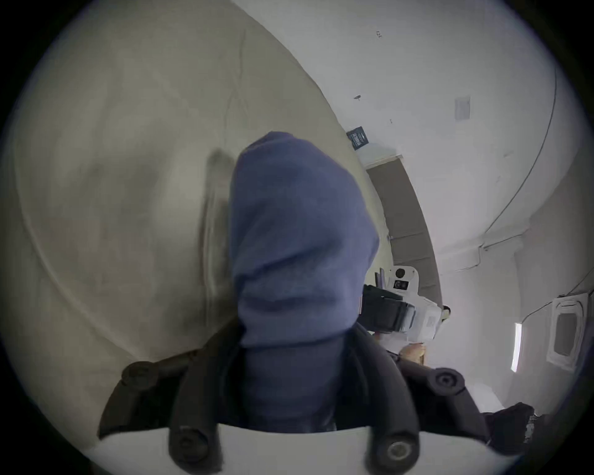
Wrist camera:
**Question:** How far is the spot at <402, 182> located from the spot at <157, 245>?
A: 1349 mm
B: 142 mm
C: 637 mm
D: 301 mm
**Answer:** A

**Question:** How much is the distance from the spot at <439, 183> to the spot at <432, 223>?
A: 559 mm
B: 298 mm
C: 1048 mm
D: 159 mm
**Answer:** C

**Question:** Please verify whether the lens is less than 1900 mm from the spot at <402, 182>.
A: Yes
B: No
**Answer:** A

